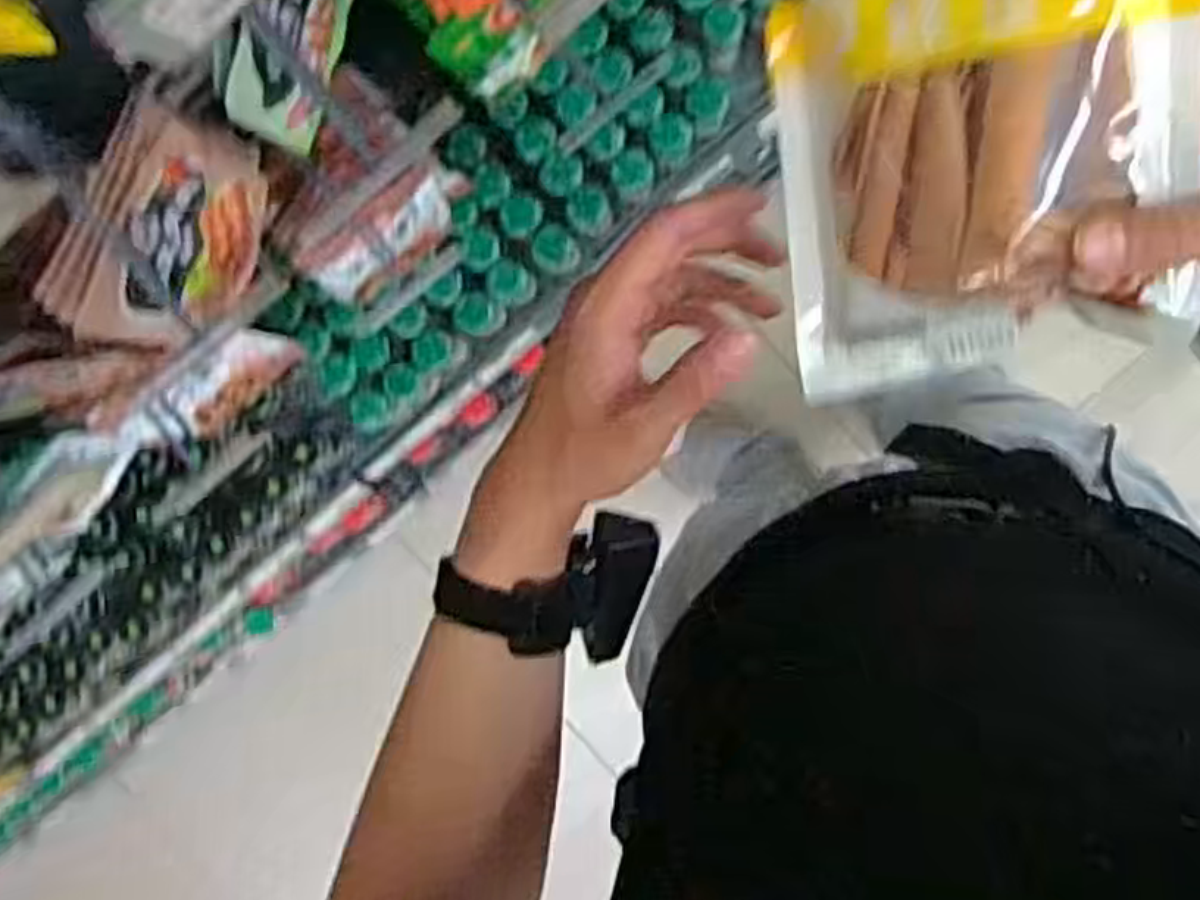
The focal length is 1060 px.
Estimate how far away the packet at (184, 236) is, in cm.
63.1
